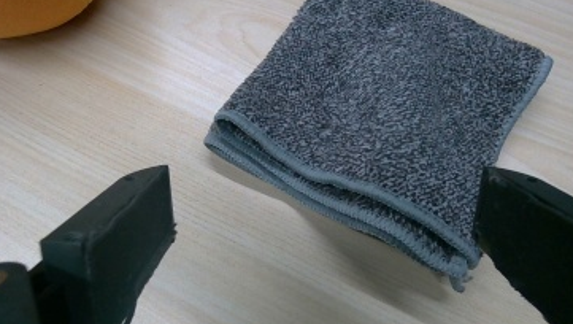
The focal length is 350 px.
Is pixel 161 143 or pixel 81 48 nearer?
pixel 161 143

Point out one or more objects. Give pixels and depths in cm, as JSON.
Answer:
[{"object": "folded grey cloth", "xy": [391, 100], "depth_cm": 15.8}]

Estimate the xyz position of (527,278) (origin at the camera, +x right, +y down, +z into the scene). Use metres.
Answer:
(0.053, 0.026, 0.075)

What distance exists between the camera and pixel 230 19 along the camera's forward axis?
21.5cm

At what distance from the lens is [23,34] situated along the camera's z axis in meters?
0.186

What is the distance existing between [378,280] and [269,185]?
0.068 meters

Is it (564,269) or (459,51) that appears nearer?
(564,269)

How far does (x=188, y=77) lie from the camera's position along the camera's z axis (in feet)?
0.647

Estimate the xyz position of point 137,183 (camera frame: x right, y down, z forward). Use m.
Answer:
(-0.034, 0.005, 0.078)

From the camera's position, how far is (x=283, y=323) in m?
0.148

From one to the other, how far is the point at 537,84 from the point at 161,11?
21.8 centimetres

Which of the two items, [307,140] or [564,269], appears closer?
[564,269]

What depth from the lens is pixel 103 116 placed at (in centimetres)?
18.6

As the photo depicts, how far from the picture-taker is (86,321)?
6.2 cm

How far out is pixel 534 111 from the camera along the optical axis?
19.3 centimetres

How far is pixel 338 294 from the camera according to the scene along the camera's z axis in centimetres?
15.3

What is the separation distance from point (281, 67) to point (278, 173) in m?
0.055

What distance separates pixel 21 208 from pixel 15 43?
0.348ft
